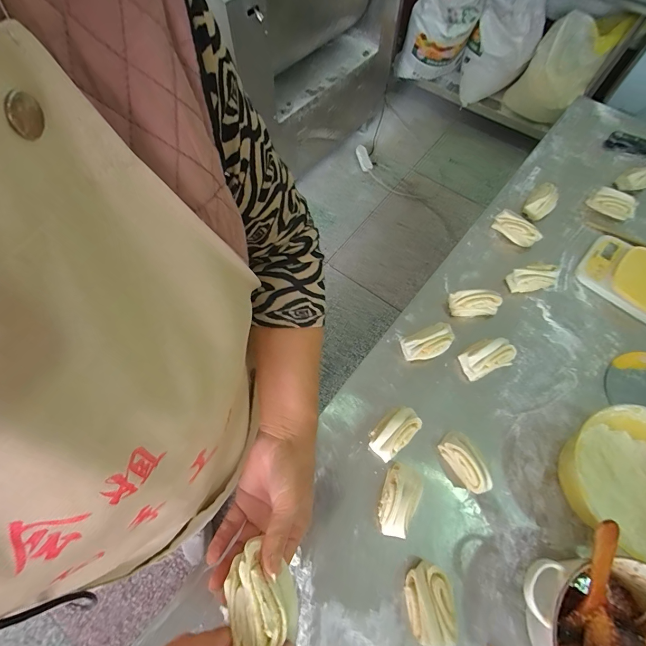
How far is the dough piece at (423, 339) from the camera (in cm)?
62.6
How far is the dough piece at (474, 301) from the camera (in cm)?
66.0
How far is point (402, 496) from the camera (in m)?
0.49
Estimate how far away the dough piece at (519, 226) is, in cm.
73.6
